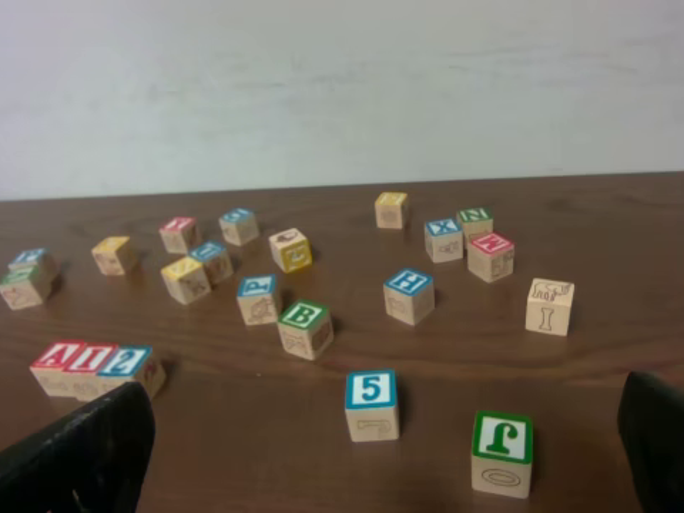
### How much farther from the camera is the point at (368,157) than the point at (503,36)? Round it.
4 in.

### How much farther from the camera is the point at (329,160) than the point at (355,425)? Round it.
13 in.

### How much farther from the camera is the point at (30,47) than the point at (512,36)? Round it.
5 in.

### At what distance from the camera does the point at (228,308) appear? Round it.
17 in.

